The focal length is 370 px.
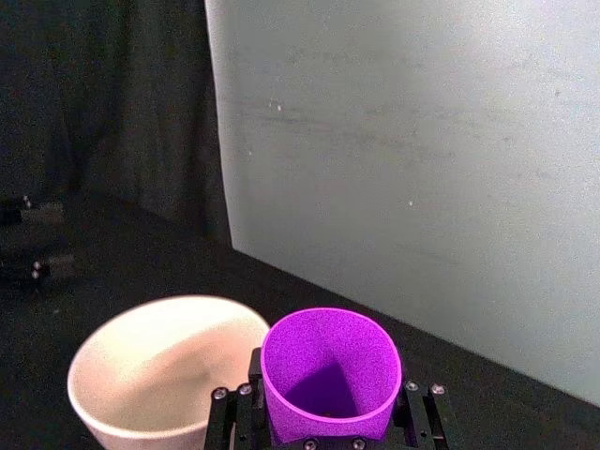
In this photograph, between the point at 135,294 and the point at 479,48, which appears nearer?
the point at 135,294

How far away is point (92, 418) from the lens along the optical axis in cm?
20.2

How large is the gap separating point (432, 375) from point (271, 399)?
276mm

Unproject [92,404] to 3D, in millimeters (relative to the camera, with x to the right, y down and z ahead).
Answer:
(-133, 115, 234)

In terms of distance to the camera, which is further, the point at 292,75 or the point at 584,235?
the point at 292,75

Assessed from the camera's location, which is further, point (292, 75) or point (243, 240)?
point (243, 240)

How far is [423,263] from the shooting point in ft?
2.331

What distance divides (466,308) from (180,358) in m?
0.555

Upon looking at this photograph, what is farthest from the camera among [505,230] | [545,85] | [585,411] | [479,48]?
[505,230]

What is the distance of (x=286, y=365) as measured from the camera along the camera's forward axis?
159 millimetres

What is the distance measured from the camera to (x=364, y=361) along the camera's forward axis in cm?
15.6

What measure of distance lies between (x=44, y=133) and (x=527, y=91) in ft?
2.876

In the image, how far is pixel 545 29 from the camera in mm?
507

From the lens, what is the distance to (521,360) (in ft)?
2.135

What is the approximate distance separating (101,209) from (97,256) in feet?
0.622

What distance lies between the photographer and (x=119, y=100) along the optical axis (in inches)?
32.08

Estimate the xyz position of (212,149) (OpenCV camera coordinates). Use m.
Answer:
(-0.197, -0.172, 0.835)

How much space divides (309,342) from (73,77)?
2.694 feet

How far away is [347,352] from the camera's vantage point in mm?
159

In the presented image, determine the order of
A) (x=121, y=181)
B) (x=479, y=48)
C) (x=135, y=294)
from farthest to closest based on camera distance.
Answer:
(x=121, y=181), (x=479, y=48), (x=135, y=294)

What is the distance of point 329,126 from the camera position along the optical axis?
75.0cm

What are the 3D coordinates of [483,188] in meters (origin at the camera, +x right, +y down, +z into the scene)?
(0.305, -0.061, 0.610)

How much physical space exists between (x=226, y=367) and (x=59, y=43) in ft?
2.420
